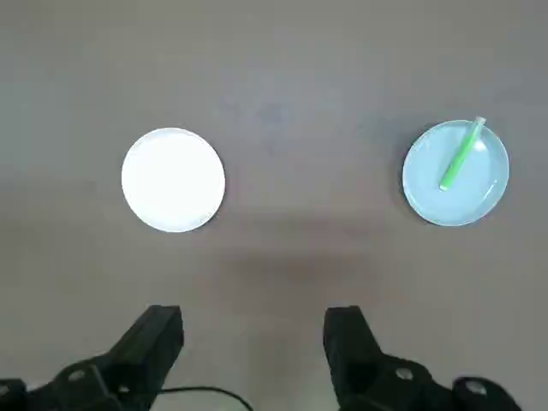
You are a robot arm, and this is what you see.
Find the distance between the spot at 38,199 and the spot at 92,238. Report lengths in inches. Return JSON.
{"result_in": 4.8}
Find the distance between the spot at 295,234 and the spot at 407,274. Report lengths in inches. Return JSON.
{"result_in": 8.8}
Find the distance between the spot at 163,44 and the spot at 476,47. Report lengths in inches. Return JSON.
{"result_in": 21.2}
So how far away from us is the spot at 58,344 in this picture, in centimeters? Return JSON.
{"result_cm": 64.9}
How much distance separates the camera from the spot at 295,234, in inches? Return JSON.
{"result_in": 24.1}
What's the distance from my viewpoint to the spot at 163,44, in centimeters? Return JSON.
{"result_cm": 56.8}
